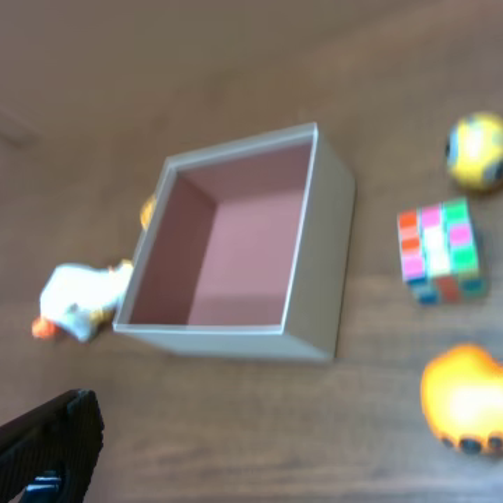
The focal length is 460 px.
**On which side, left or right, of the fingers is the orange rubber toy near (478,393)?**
Looks like right.

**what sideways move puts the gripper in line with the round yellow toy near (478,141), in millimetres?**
Looks like 136 millimetres right.

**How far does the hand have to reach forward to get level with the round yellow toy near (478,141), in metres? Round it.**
0.30 metres more.

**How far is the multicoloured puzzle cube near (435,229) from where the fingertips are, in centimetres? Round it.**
approx 28 centimetres

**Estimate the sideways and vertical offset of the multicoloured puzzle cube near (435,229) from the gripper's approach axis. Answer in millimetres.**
Go 96 millimetres right and 60 millimetres down.

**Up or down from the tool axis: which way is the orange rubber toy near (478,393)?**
Go down.

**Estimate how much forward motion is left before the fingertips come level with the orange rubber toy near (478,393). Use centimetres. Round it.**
Roughly 15 centimetres ahead of the tips.

